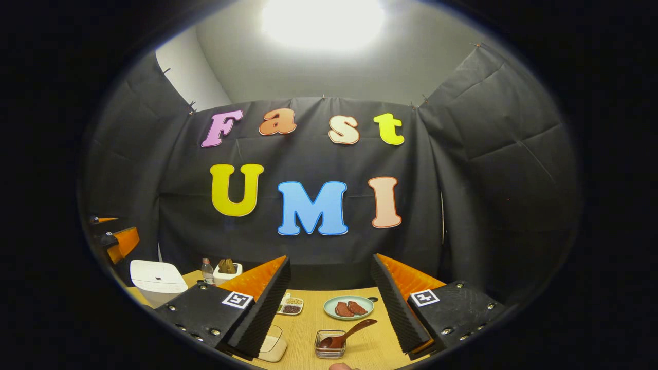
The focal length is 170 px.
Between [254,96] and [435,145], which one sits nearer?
[435,145]

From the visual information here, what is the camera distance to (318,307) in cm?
51.3

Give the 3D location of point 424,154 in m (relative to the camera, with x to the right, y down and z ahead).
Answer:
(0.586, -0.231, 0.886)

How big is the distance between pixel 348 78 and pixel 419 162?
5.618 feet

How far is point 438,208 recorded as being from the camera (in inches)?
30.02

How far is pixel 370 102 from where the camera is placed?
1064 millimetres

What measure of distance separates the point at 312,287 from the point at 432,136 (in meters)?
1.252

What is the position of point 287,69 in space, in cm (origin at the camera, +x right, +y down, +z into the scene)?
(-56.2, -178.0, 159.6)

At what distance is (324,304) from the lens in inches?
19.89

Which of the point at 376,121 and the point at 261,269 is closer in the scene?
the point at 261,269

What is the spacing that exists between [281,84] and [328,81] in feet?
2.234

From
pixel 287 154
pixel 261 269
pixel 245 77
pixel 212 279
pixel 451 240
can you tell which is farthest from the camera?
pixel 245 77

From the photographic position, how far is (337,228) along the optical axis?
2.590 ft

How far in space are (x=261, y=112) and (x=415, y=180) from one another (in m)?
1.074

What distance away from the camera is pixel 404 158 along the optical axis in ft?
3.010

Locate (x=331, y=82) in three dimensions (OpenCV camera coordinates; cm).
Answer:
(2.5, -161.3, 182.2)

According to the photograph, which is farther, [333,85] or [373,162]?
[333,85]

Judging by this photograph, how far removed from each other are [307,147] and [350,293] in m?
0.899

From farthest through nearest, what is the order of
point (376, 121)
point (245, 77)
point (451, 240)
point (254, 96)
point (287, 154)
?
1. point (254, 96)
2. point (245, 77)
3. point (376, 121)
4. point (287, 154)
5. point (451, 240)

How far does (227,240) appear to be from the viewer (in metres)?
0.712

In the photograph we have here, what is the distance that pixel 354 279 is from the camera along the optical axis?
715 mm

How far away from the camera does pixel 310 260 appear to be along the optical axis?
2.399 ft

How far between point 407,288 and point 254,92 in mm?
2849
